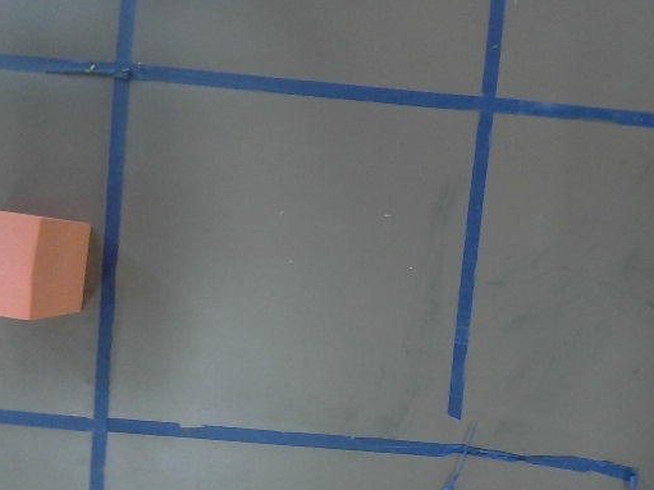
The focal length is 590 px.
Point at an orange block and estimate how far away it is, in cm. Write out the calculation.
Location: (32, 256)
Opposite edges: (22, 319), (34, 215)
Apparent span = sqrt((34 - 22)^2 + (319 - 215)^2) = 105 px
Physical span: about 6.1 cm
Depth = focal length * physical span / apparent span = 590 * 6.1 / 105 = 34.3 cm
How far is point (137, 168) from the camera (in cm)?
39.7
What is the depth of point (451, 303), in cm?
41.0
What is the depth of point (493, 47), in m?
0.395
